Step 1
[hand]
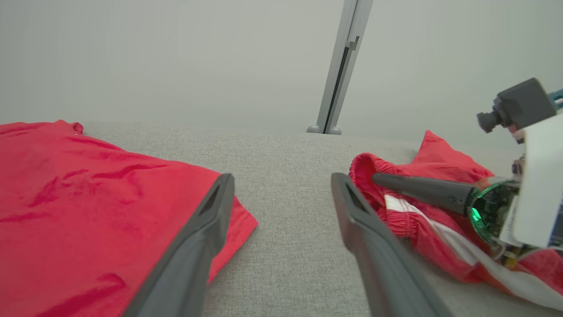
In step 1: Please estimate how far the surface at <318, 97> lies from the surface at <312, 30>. 17.8 cm
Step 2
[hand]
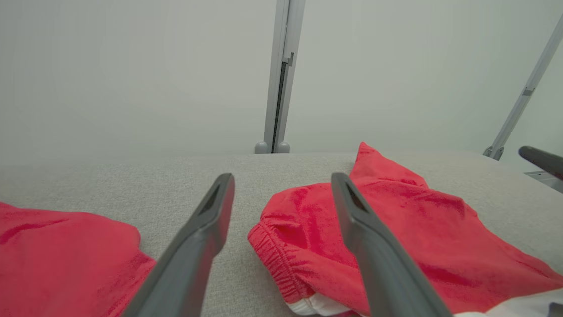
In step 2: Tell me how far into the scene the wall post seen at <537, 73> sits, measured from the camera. 87.1 cm
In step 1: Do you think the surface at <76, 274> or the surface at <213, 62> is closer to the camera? the surface at <76, 274>
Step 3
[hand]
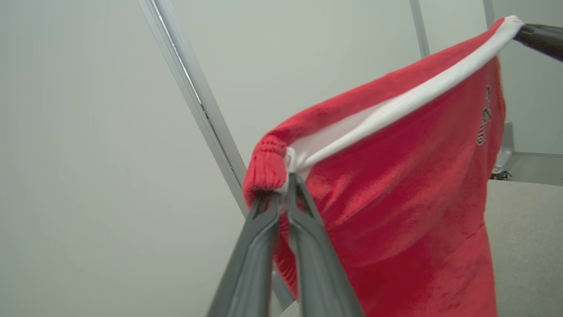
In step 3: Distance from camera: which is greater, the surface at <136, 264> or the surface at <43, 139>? the surface at <136, 264>
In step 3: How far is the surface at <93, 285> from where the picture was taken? 53.4 cm
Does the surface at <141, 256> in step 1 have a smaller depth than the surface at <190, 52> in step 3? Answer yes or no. yes
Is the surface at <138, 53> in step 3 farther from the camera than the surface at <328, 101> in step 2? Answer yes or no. no
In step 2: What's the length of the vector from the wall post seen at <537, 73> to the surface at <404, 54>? 62.5 cm
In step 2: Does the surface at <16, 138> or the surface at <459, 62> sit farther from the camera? the surface at <459, 62>
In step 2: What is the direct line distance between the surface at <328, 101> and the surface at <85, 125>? 64.3 cm
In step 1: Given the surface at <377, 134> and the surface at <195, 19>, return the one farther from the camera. the surface at <377, 134>
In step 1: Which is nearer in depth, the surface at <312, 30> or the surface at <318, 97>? the surface at <312, 30>
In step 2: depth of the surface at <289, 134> 76.4 cm
